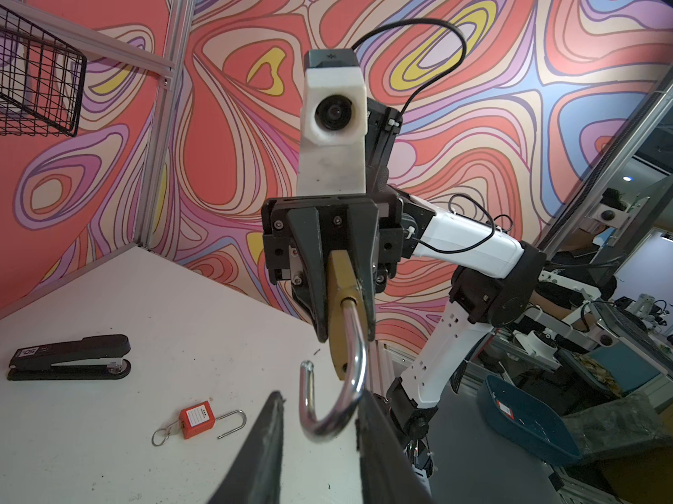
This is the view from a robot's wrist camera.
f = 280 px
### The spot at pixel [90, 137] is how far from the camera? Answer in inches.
21.3 inches.

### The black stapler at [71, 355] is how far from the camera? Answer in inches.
16.5 inches.

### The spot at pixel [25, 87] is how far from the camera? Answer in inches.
15.6 inches.

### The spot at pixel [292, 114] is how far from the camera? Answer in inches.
27.0 inches.

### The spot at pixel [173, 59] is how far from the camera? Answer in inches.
25.0 inches.

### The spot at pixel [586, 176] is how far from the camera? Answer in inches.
27.9 inches.

